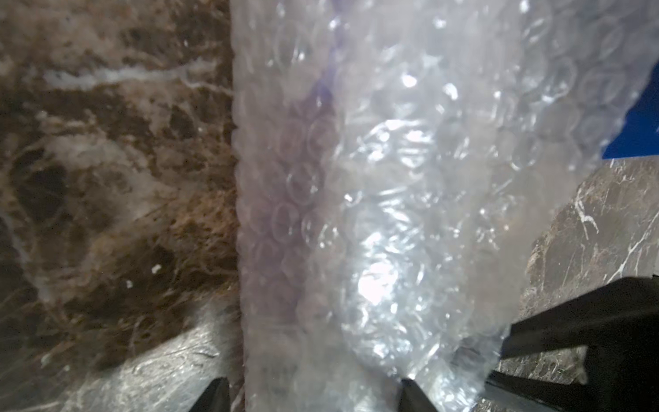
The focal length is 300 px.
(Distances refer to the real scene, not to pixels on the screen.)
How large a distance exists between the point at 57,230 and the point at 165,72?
5.6 cm

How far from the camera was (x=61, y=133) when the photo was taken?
81 millimetres

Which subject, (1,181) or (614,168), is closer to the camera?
(1,181)

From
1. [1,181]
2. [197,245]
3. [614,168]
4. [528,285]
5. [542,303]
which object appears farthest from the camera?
[614,168]

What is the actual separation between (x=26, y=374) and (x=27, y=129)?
0.069 metres

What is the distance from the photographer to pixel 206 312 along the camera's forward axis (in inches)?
4.33

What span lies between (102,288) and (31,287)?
1.8cm

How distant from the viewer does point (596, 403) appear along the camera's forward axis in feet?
0.406

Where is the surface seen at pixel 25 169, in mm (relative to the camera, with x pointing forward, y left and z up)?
(78, 85, 10)

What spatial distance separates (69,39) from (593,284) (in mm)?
488

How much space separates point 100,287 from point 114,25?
0.075 m

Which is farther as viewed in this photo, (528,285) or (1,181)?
(528,285)

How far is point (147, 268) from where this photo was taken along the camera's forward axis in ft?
0.319

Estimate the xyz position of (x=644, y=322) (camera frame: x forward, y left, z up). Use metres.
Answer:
(0.106, -0.107, -0.038)

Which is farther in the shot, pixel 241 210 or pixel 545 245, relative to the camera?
pixel 545 245

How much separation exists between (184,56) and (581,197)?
349mm

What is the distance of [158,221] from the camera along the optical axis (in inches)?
3.84

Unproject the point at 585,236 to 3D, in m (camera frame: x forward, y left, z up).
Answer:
(0.320, -0.262, -0.031)

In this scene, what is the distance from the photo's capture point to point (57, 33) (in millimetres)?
79

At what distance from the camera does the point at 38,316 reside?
82 mm

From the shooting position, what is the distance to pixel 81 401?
90 millimetres

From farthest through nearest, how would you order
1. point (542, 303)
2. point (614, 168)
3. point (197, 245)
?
point (614, 168)
point (542, 303)
point (197, 245)

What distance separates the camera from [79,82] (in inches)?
3.25
